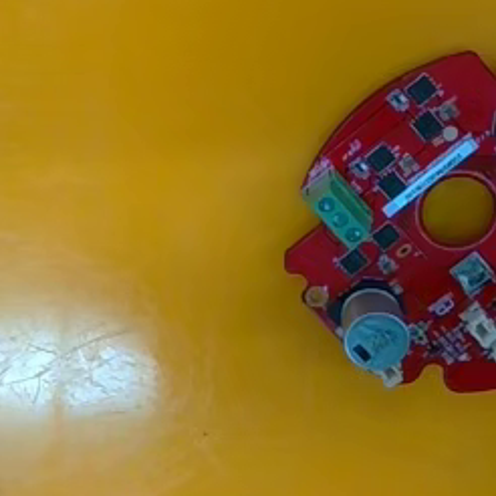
- In the real world, how wide is the green terminal block?
- 1.1 cm
- I'm curious how long the green terminal block is.
- 1.9 cm
- depth from camera for the green terminal block
- 19.5 cm
